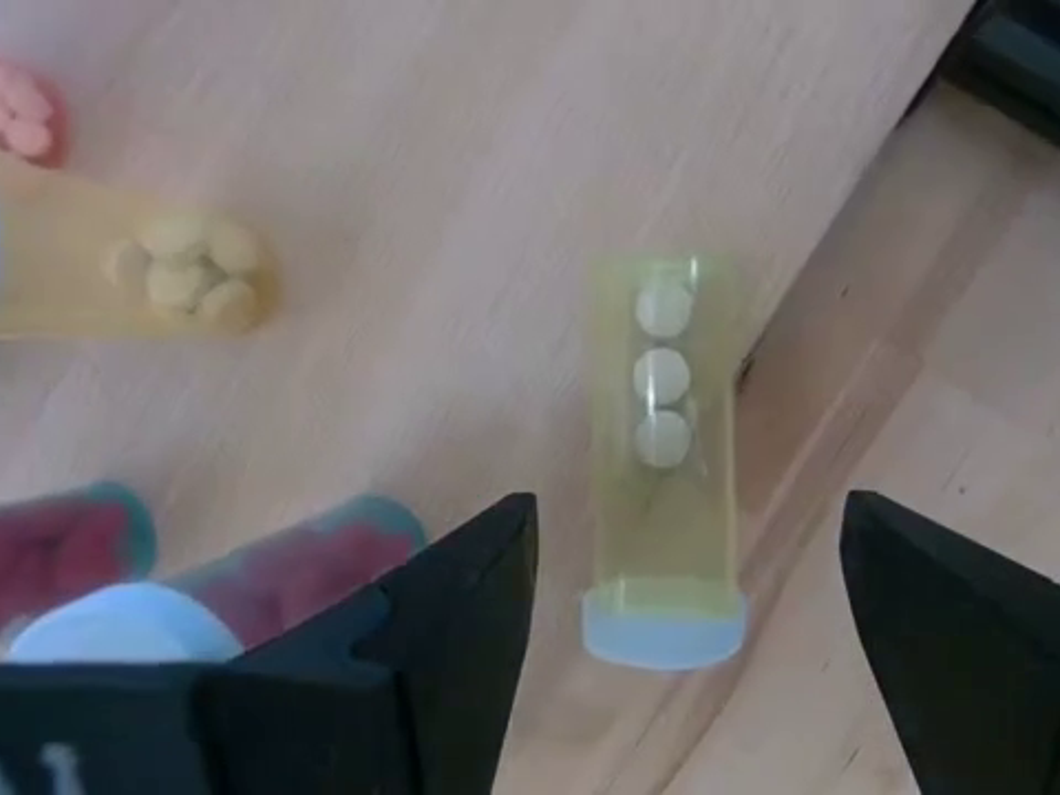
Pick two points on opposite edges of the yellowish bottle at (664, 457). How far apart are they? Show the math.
True span ≈ 7.1 cm
Endpoints: (664, 259), (664, 670)
Span in the image = 670 − 259 = 411 px
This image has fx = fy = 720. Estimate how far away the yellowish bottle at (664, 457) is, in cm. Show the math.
Distance from the camera = focal length × true span / span in the image = 720 × 7.1 / 411 = 12.4 cm
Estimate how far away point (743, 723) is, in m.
0.18
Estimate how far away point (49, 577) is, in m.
0.12
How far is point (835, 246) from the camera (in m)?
0.17
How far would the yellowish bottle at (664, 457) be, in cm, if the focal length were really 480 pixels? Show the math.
Distance from the camera = focal length × true span / span in the image = 480 × 7.1 / 411 = 8.3 cm
